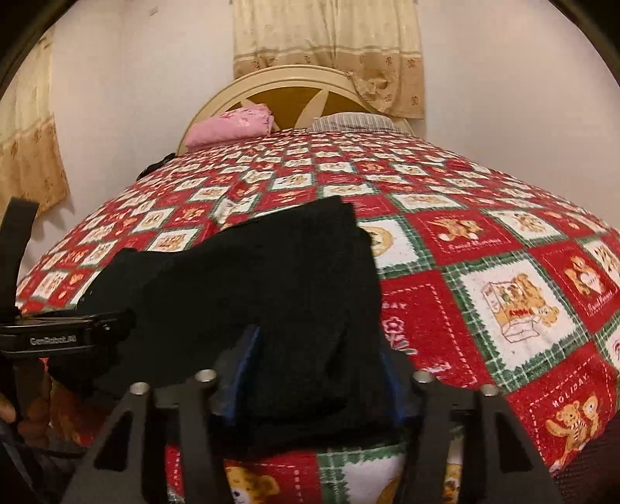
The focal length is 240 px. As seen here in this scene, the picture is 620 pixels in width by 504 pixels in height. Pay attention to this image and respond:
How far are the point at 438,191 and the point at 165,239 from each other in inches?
16.44

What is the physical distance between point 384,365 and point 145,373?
13.0cm

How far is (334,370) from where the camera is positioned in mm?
93

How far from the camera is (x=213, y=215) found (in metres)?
0.341

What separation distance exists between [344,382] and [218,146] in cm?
150.8

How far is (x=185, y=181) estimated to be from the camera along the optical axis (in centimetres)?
54.3

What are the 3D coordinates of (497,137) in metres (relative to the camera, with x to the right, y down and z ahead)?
(1.686, -1.182, 1.431)

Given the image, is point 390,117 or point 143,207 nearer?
point 143,207

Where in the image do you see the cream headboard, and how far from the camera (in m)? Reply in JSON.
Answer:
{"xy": [295, 81], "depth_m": 1.338}

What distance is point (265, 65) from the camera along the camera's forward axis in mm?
1267

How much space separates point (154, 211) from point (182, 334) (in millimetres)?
406

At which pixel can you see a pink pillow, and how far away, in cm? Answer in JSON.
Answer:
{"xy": [229, 128], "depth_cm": 121.1}

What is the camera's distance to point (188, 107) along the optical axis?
4.593ft

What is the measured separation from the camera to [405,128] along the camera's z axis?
4.939 feet

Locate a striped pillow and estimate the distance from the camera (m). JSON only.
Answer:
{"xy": [349, 120], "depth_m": 1.285}

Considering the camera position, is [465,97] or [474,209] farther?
[465,97]

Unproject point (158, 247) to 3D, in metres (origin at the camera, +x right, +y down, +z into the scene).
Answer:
(-0.217, -0.026, 0.284)

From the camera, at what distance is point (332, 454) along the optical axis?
0.081m

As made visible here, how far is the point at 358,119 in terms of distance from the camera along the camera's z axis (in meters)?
1.280

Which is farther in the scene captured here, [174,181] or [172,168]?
[172,168]
